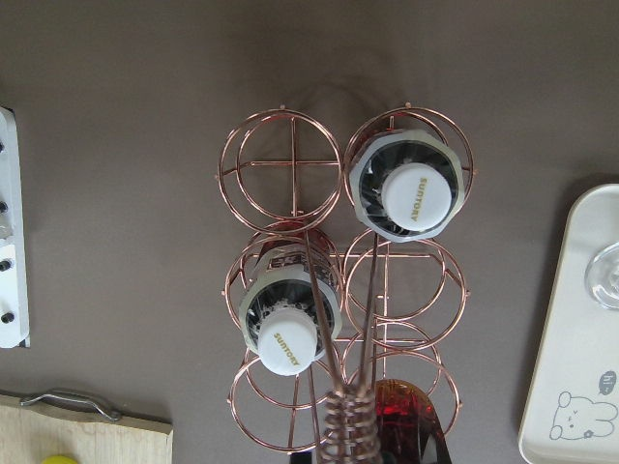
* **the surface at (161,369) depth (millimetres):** 495
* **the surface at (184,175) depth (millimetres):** 433
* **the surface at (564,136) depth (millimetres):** 395
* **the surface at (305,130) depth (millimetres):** 411
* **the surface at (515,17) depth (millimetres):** 373
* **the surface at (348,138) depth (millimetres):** 411
